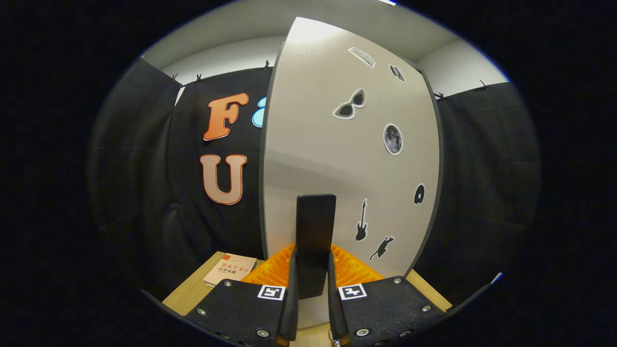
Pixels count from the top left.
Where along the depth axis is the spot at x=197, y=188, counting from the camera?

73.6 centimetres.

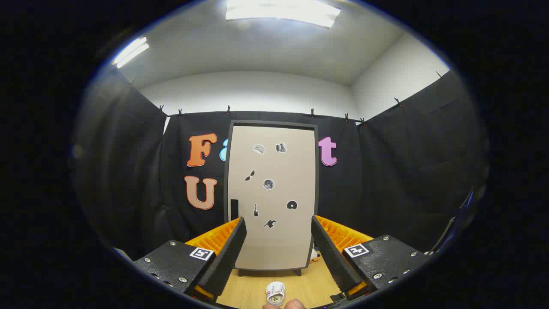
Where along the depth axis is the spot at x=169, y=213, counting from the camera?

85.8 centimetres.

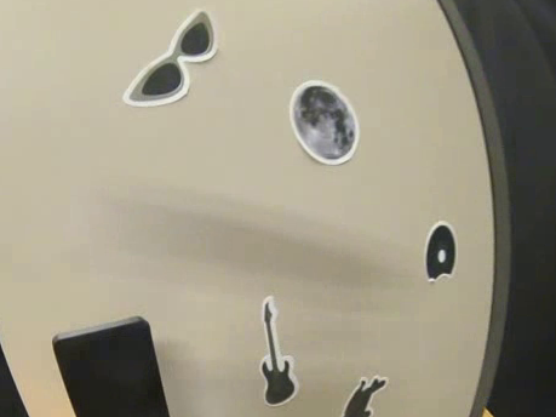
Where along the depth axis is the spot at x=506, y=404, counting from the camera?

83.2 centimetres.

